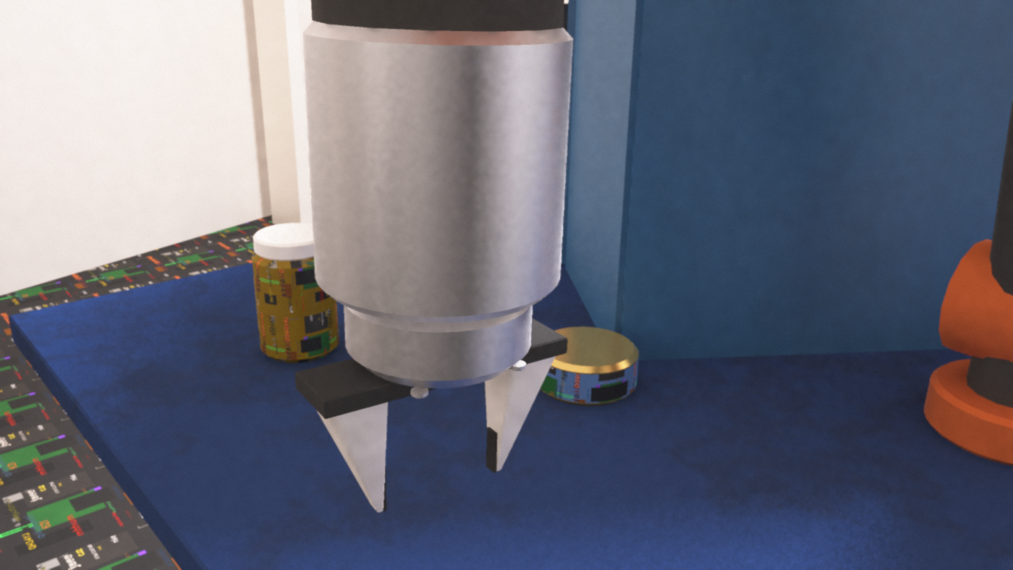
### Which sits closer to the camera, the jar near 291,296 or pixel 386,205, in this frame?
pixel 386,205

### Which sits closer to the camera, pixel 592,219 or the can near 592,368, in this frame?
can near 592,368

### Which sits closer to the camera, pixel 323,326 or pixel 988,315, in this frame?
pixel 988,315

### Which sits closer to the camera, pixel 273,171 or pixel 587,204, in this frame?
pixel 587,204

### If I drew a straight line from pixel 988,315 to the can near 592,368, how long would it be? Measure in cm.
28.2

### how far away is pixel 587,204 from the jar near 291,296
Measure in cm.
30.6

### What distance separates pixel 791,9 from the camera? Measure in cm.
65.8

